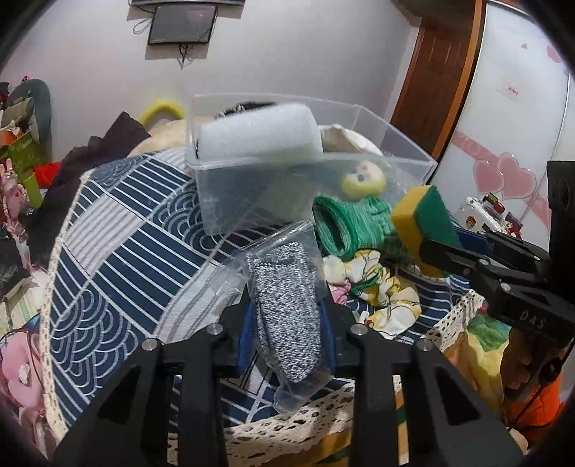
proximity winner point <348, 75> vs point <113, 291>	point <113, 291>
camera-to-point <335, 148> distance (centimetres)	21.6
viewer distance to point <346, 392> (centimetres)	10.5
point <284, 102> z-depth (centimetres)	25.4
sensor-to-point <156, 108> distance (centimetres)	111.1
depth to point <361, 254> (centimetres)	16.8
